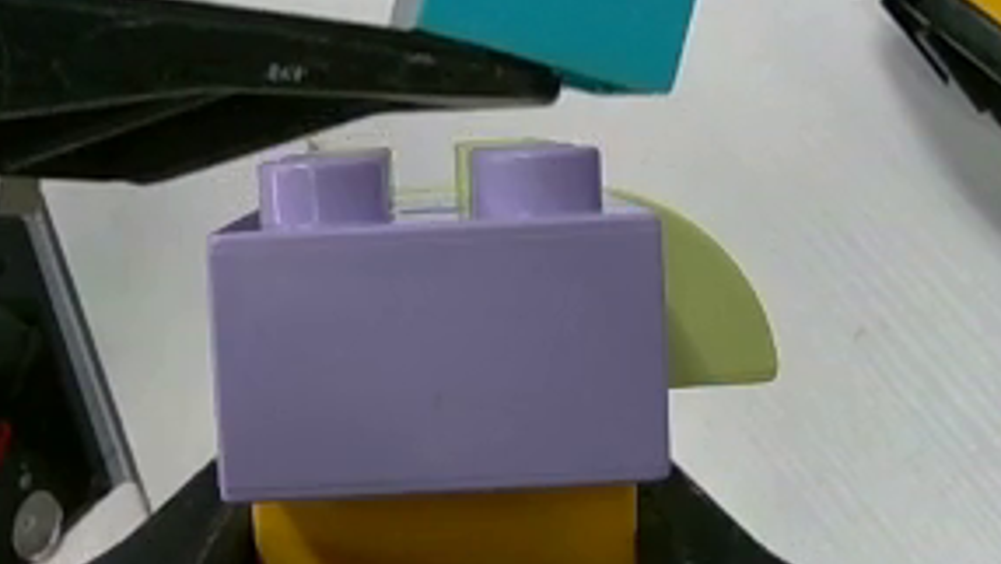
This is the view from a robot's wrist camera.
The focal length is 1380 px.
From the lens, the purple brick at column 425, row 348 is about 97mm away.
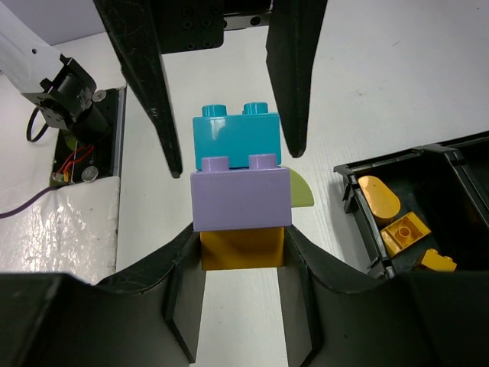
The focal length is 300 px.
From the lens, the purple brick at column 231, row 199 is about 97mm away.
